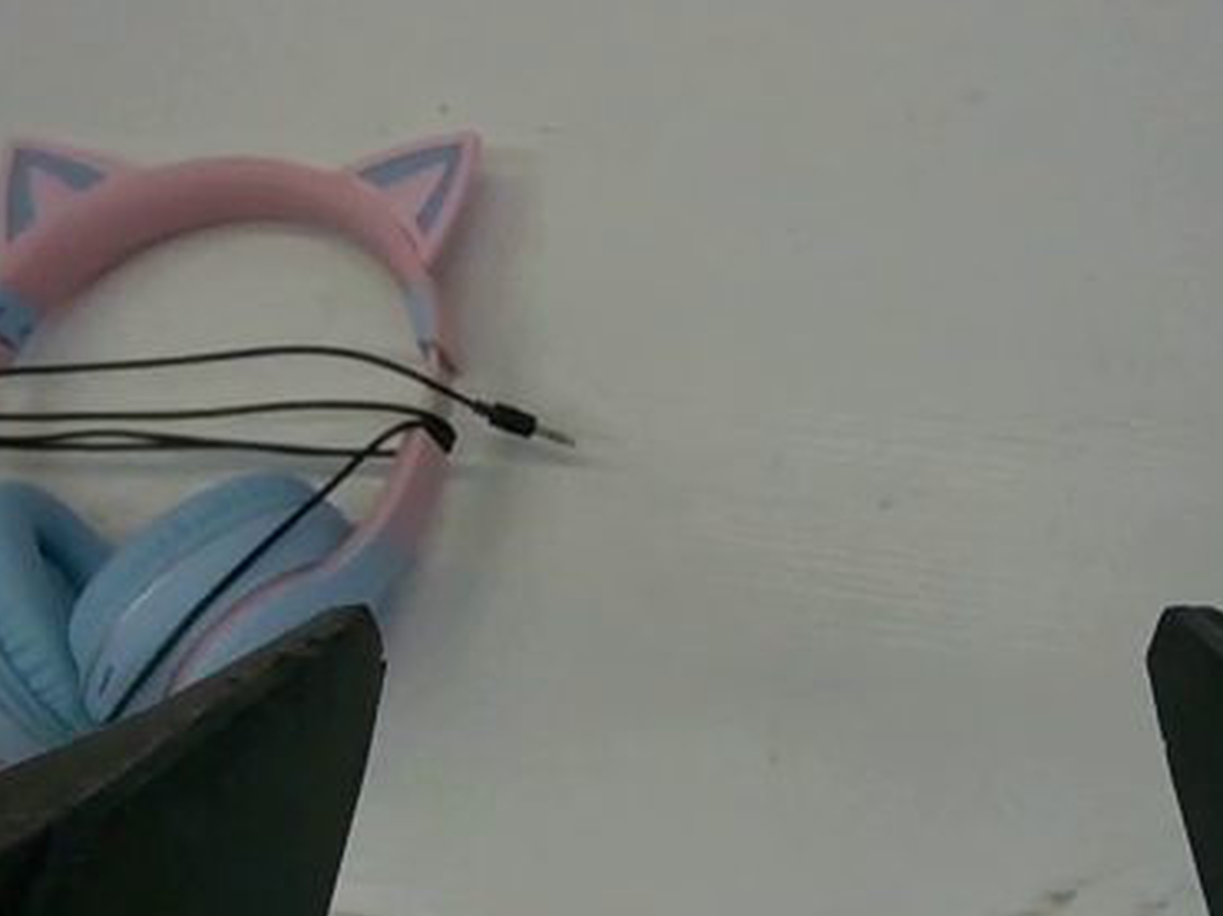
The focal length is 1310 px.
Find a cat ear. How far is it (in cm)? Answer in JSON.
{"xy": [424, 173], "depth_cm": 44.6}
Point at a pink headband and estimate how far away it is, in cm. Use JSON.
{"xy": [80, 213], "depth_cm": 44.6}
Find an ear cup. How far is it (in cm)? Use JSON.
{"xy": [153, 580], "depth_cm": 35.2}
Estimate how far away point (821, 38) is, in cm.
46.9
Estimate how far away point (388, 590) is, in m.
0.43
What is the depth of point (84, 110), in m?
0.48
